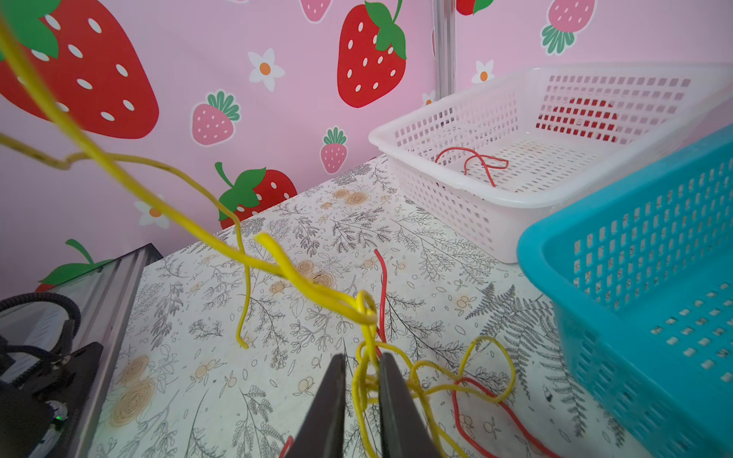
the blue basket located at <630, 258> distance from fingertips (meters): 0.215
